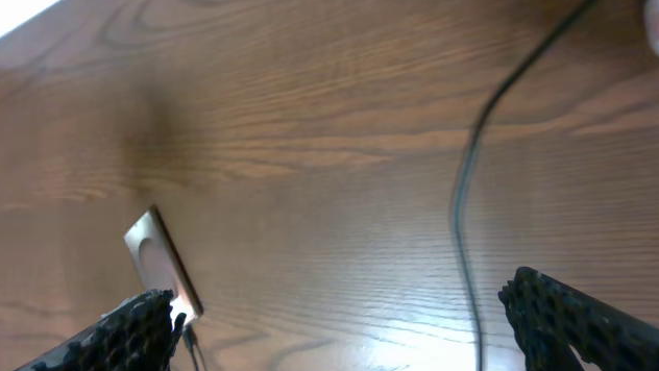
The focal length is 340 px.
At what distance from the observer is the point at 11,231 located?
2.145 ft

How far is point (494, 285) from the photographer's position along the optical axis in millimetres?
284

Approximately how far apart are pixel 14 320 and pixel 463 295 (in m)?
0.83

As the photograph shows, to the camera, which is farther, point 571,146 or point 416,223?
point 416,223

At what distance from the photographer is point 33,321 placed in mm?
619

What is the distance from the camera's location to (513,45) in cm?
27.6

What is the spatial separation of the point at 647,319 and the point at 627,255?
0.04m

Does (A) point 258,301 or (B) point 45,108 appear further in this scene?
(B) point 45,108

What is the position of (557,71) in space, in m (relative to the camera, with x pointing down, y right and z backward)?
(-0.089, 0.178, -0.263)

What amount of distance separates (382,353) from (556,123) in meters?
0.25

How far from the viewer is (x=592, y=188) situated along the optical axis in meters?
0.25

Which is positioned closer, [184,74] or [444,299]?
[444,299]

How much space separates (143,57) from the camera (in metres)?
0.48

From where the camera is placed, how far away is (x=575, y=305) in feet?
0.24

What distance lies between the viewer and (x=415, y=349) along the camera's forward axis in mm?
313

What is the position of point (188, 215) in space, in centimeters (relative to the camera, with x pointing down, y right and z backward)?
(3.9, -18.5, -44.1)

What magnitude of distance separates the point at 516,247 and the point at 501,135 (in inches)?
3.64

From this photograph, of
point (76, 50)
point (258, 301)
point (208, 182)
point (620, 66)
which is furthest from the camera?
point (76, 50)

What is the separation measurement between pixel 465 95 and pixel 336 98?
0.12 metres

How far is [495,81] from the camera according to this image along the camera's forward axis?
0.28 meters

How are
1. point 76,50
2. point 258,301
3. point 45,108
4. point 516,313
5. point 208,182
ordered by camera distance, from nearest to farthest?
point 516,313 → point 258,301 → point 208,182 → point 76,50 → point 45,108

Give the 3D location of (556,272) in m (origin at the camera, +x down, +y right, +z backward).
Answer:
(0.068, 0.177, -0.264)
